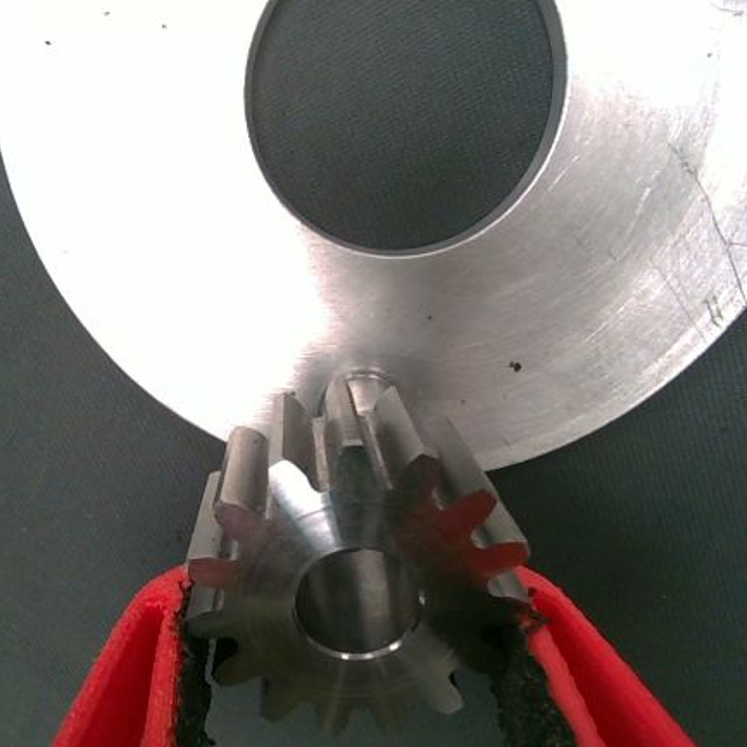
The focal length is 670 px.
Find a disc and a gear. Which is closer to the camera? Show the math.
Disc: at (671, 182), depth ≈ 11.1 cm
Gear: at (357, 547), depth ≈ 7.6 cm
Depths: 7.6 < 11.1
Closer to the camera: gear
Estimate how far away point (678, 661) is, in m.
0.150
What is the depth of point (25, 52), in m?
0.114
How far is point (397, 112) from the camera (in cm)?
11.7
